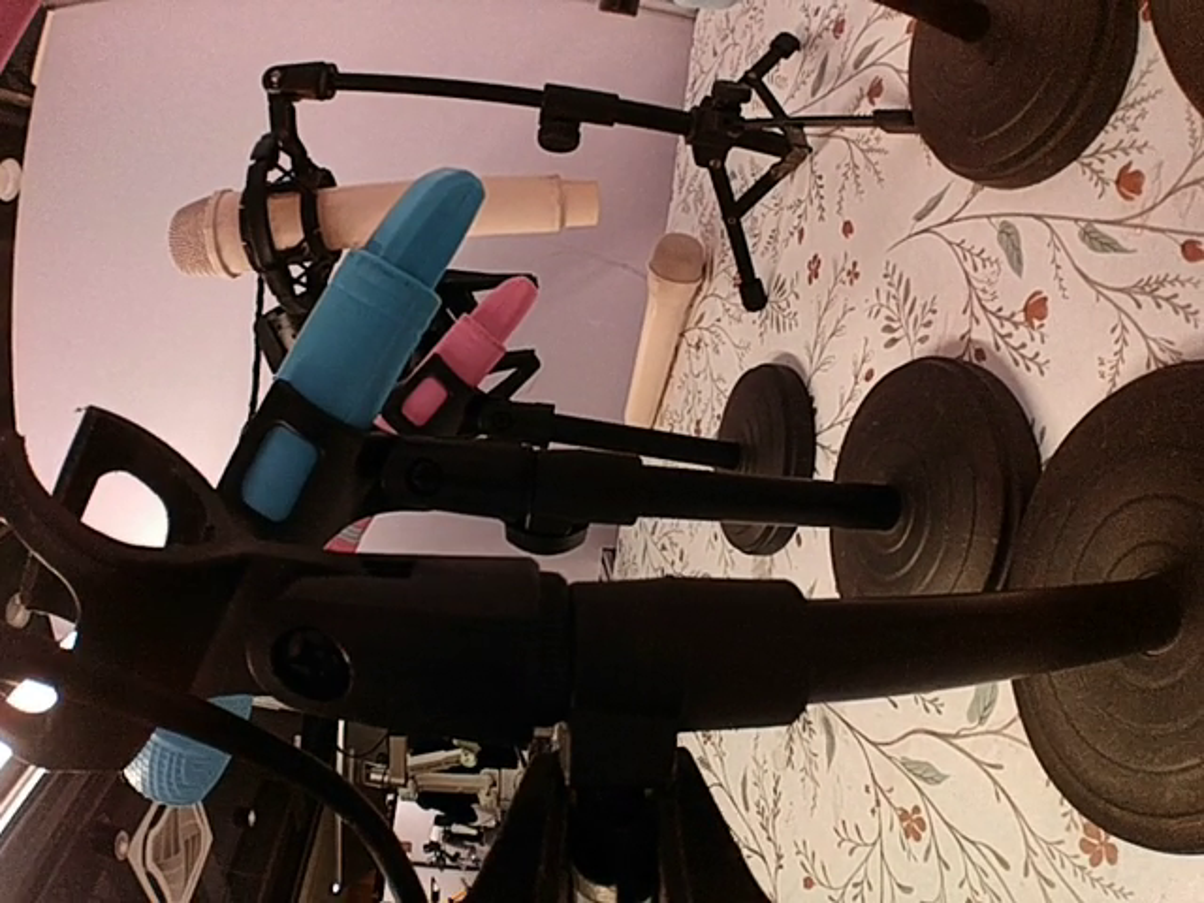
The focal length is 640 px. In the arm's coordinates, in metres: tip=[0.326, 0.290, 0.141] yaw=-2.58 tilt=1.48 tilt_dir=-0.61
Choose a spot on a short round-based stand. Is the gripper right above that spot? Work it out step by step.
Short round-based stand: pixel (1018, 83)
Spot straight below the gripper: (1093, 726)
Error right in the picture: about 0.092 m (measured parallel to the ground, though from here the point appears left of the landing spot)
Error up in the picture: about 0.162 m
Picture right, in the arm's axes = (cos(yaw), sin(yaw)) = (cos(-2.58), sin(-2.58)) = (-0.846, -0.533)
Picture up, in the arm's axes = (-sin(yaw), cos(yaw)) = (0.533, -0.846)
Move = error right * picture right + error up * picture up = 0.092 * (-0.846, -0.533) + 0.162 * (0.533, -0.846) = (0.009, -0.186) m
Target = tip + move = (0.326, 0.290) + (0.009, -0.186) = (0.335, 0.104) m
Length of the move = sqrt(0.009^2 + (-0.186)^2) = 0.186 m
Lined up (within 0.02 m)? 0.186 >= 0.02, so no
